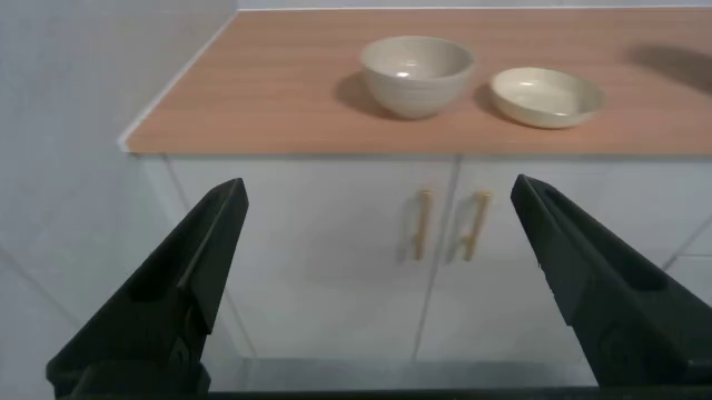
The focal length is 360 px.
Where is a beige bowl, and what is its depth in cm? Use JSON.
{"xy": [418, 67], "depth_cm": 50.5}
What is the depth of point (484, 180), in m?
0.478
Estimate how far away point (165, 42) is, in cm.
51.7
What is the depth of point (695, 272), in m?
0.630
